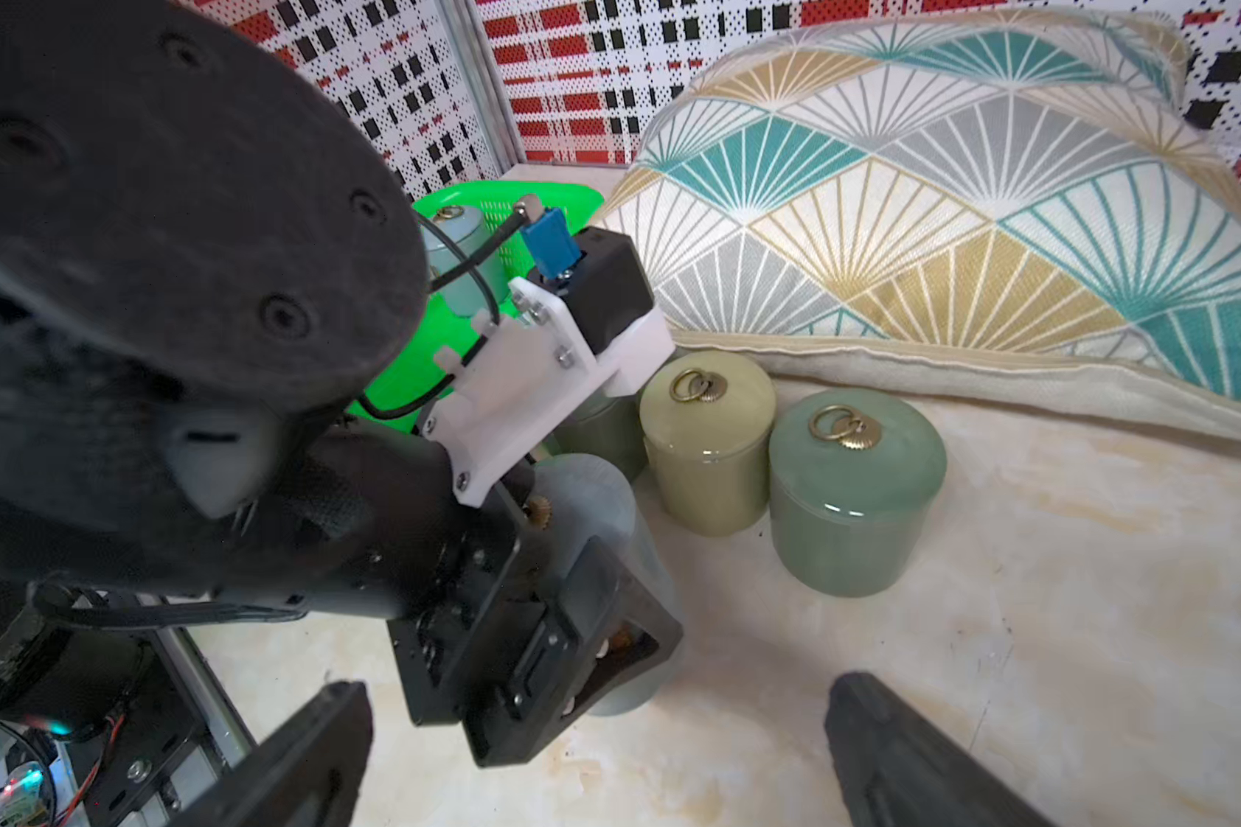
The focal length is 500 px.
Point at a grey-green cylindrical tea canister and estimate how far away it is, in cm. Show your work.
Pixel: (857, 449)
Edge pixels: (802, 582), (885, 394)
Size in the image = sqrt((885 - 802)^2 + (582 - 394)^2) = 206 px
Actual size: about 10.8 cm
Distance = focal length * actual size / size in the image = 500 * 10.8 / 206 = 26.2 cm
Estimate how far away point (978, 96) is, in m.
0.272
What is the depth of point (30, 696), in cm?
30.5
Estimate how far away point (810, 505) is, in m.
0.242
